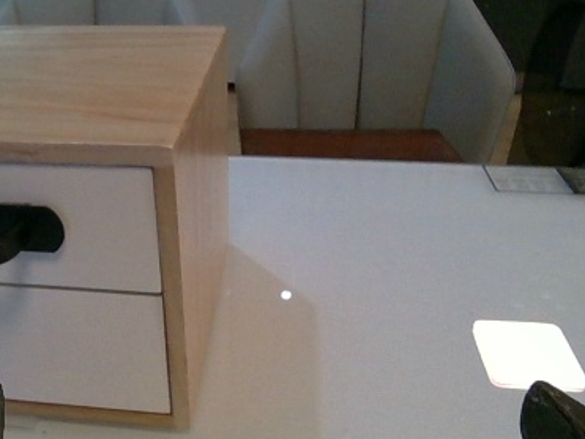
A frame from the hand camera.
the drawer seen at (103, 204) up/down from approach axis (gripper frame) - down: 3.0 inches
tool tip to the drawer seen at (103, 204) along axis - 9.2 inches
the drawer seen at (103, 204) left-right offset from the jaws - left: 2.6 inches
